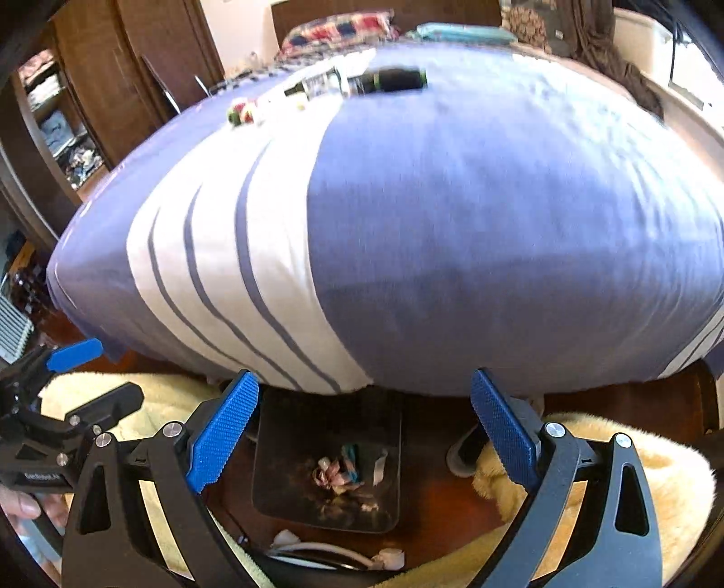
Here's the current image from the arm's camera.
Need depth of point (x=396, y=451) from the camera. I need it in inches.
Maybe 18.3 inches.
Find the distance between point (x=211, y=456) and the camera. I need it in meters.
It's 0.067 meters away.
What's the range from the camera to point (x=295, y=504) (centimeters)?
It's 42.5 centimeters away.
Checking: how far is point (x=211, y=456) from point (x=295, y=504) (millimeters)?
~510 millimeters
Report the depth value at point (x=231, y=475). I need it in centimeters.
Maybe 49.3 centimeters.
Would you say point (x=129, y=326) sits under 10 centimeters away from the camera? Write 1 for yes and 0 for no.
0
